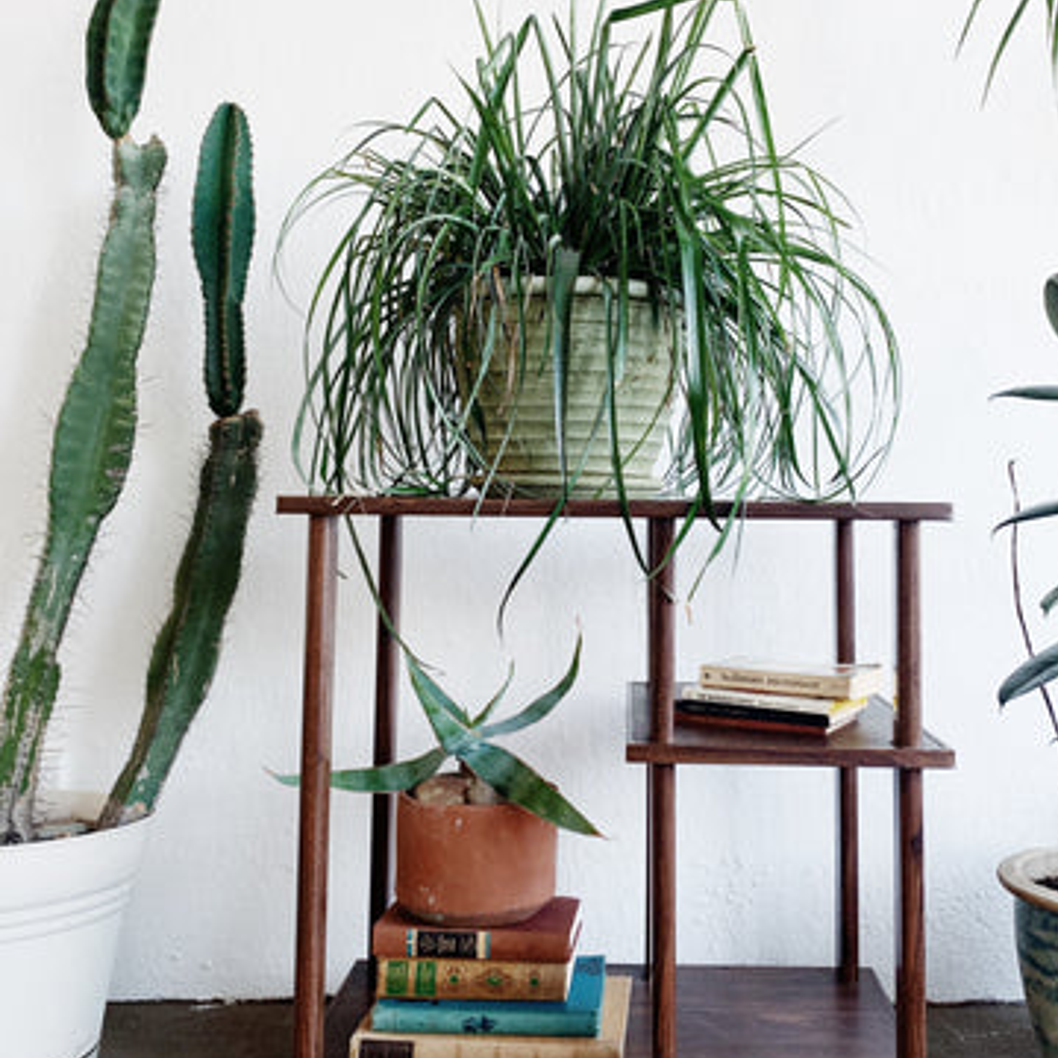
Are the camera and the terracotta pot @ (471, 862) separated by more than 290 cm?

No.

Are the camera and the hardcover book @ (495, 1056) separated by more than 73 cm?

Yes.

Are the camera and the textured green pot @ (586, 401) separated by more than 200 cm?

No.

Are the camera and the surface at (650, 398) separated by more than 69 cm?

Yes.

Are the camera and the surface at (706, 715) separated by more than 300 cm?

No.

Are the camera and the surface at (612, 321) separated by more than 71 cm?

Yes.

